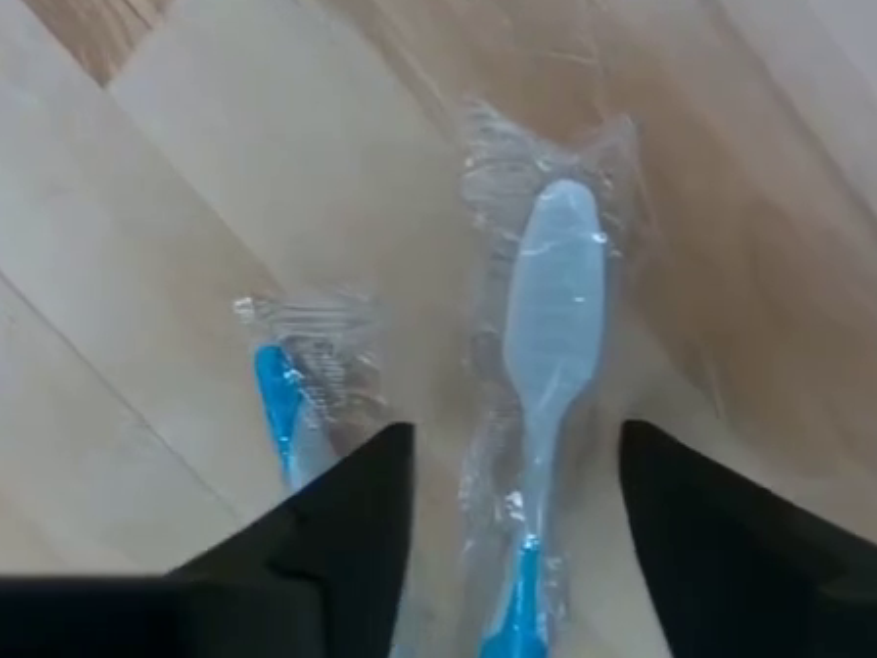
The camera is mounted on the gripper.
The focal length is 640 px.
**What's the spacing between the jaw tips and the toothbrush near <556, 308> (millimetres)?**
28 millimetres

